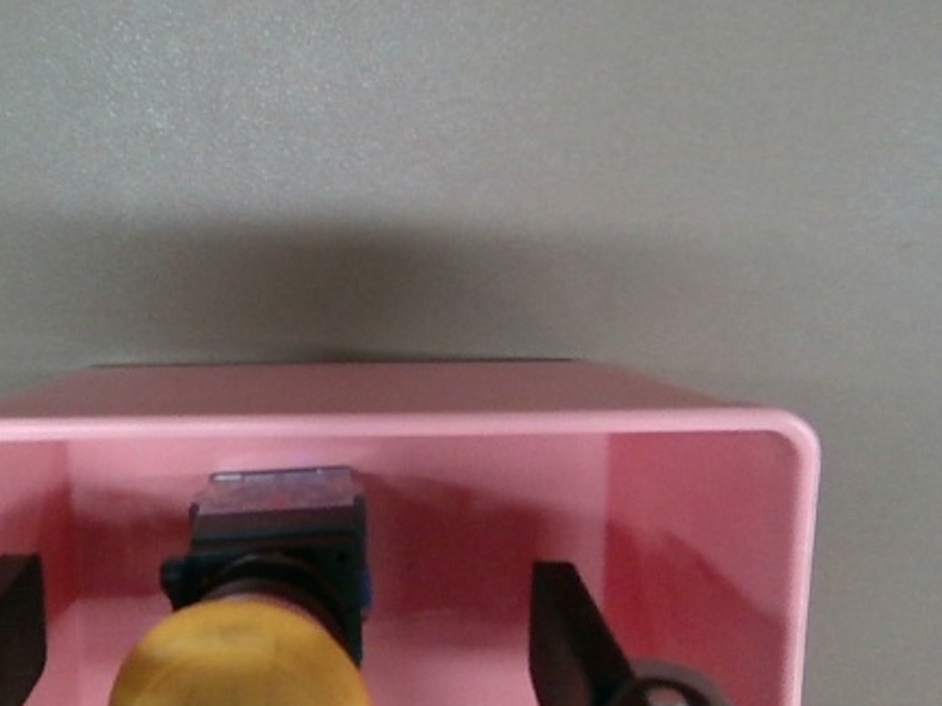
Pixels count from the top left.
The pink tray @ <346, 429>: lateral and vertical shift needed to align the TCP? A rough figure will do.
1 cm to the right / 4 cm up
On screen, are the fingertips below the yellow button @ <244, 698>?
no
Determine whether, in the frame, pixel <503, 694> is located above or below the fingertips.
below
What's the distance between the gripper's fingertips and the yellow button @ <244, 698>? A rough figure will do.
5 cm
